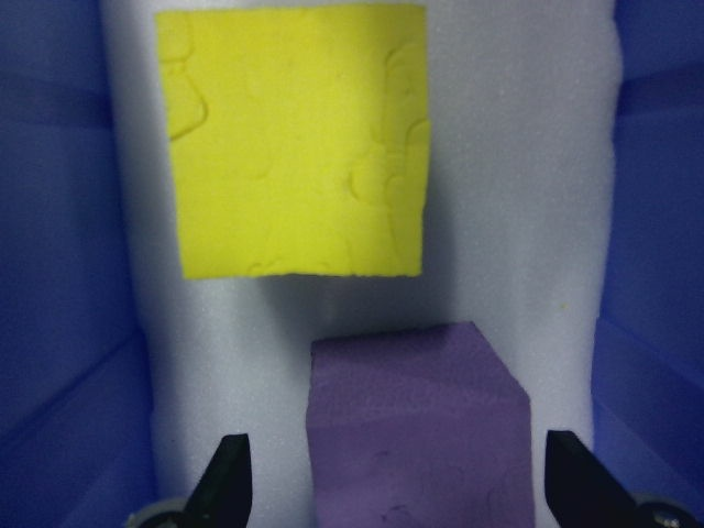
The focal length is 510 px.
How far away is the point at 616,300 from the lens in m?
0.178

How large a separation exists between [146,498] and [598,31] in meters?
0.230

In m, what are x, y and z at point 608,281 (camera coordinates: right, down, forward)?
(0.090, 0.006, 0.182)

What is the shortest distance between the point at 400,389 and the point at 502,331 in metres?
0.060

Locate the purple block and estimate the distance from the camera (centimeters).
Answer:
[418, 429], 13.3 centimeters

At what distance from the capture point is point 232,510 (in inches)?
4.68

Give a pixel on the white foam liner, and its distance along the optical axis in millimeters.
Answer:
[517, 219], 180 millimeters

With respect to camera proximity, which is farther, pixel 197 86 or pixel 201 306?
pixel 201 306

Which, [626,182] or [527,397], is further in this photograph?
[626,182]

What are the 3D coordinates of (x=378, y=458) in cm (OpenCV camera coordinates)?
(0.6, 5.1, 13.4)

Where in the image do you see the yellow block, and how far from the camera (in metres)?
(292, 138), 0.115 metres

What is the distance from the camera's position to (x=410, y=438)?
5.25 inches

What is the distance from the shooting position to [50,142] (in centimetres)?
14.0

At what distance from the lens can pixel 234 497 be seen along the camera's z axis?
121 millimetres

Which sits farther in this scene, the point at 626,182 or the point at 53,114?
the point at 626,182

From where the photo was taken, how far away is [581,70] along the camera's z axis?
17.0 cm

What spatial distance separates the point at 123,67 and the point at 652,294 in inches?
7.30

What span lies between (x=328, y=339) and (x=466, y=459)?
0.071 m

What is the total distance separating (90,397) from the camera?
154mm

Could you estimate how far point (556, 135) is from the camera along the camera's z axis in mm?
174
